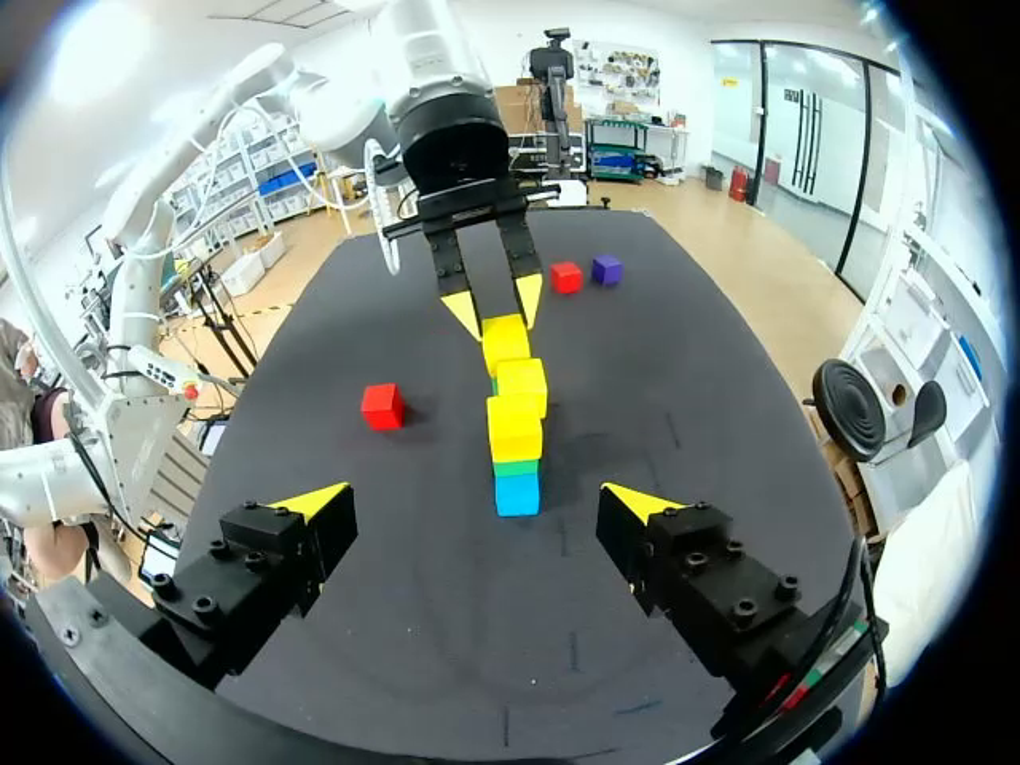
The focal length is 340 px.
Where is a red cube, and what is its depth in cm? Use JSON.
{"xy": [380, 405], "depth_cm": 28.8}
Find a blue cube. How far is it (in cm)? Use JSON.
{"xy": [515, 490], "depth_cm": 22.1}
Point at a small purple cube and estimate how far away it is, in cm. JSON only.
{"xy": [608, 270], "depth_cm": 41.7}
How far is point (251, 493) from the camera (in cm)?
25.9
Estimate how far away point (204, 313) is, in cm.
113.8
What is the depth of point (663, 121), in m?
3.155
